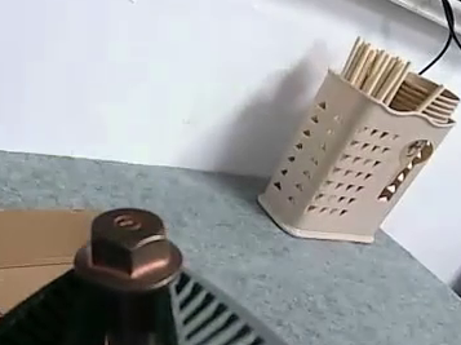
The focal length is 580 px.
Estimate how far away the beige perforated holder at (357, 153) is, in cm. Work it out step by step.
Physical span ≈ 16.1 cm
Edge pixels: (313, 237), (386, 106)
Span in the image = √((386 − 313)² + (237 − 106)²) = 150 px
Depth = focal length × physical span ÷ span in the image = 580 × 16.1 ÷ 150 = 62.3 cm
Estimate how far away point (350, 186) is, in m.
0.626
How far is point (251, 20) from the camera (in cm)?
58.1
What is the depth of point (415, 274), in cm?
69.3
